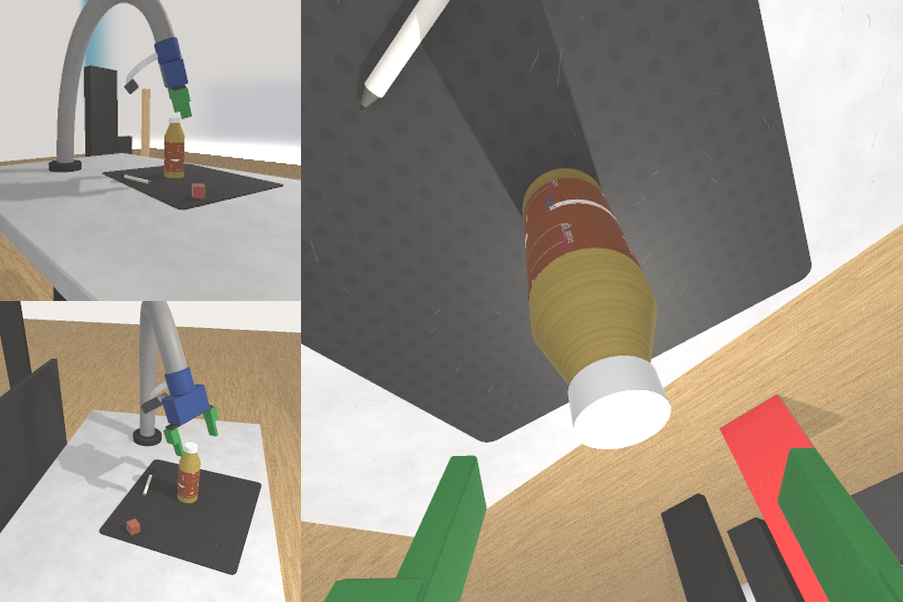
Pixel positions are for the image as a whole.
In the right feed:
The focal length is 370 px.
the pen offset left or right of the gripper:
Left by 0.093 metres.
the pen distance along gripper axis:
0.100 metres.
Wrist-cam up/down from the gripper's centerline toward the pen:
Up.
